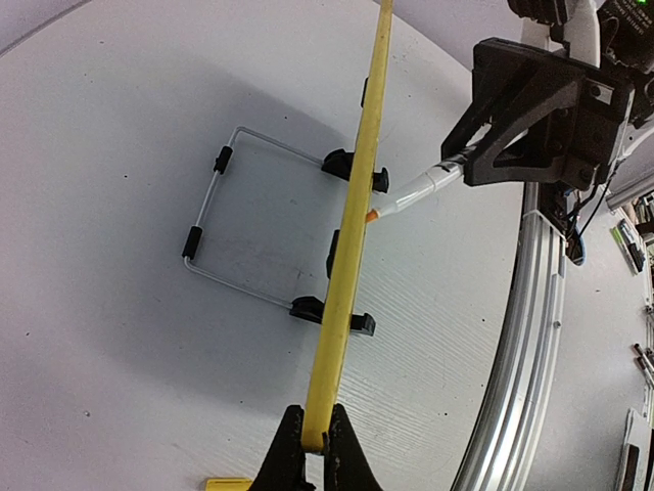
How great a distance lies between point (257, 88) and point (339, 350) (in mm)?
370

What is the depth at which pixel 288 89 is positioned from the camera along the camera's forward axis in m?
0.39

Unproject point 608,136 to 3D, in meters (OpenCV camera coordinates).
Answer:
(0.160, -0.056, 0.139)

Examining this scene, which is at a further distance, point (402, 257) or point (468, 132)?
point (402, 257)

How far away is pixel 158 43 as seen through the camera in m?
0.35

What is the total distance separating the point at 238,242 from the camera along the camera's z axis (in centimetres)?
30.0

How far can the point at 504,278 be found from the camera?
41.1 cm

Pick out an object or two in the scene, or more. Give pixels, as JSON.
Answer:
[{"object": "wire stand", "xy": [233, 217]}]

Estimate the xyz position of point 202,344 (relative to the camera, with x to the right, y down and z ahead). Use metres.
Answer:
(-0.091, 0.083, 0.257)

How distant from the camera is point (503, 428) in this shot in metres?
0.31

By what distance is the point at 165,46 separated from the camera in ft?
1.16

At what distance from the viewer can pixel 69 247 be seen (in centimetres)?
24.3

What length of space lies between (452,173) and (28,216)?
33.0 centimetres

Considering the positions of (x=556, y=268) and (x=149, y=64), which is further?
(x=556, y=268)

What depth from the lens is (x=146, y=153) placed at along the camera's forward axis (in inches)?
11.74

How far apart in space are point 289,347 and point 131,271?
146mm

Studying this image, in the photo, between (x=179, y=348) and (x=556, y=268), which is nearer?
(x=179, y=348)

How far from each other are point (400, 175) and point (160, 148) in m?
0.27
